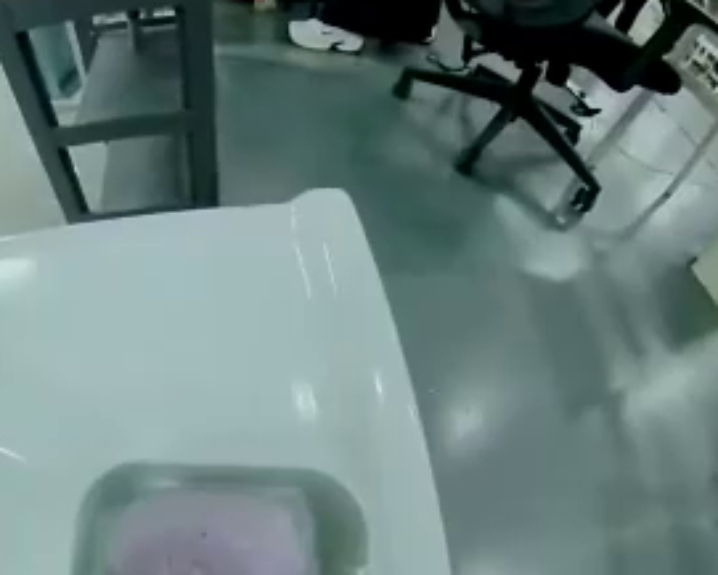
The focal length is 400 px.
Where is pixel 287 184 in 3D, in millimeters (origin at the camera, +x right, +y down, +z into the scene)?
(-168, -263, 1038)

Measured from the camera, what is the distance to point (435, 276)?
952mm

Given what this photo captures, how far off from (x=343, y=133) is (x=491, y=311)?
0.641 metres

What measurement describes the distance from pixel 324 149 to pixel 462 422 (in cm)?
78.5

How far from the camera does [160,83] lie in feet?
2.859

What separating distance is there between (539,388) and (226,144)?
97.8 centimetres

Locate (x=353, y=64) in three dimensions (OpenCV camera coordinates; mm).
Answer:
(20, -797, 1481)

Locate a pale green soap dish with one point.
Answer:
(340, 523)

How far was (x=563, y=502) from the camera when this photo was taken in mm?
717

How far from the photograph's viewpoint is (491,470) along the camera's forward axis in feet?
2.346

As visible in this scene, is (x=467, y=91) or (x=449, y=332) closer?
(x=449, y=332)

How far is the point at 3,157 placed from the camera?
119.6cm

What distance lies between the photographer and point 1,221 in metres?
1.021

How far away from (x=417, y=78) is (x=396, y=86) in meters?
0.080

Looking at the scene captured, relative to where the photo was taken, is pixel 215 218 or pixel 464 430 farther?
pixel 464 430

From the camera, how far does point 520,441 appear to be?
76.6 cm

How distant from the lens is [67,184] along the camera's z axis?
78.5cm

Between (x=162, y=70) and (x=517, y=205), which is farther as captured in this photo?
(x=517, y=205)
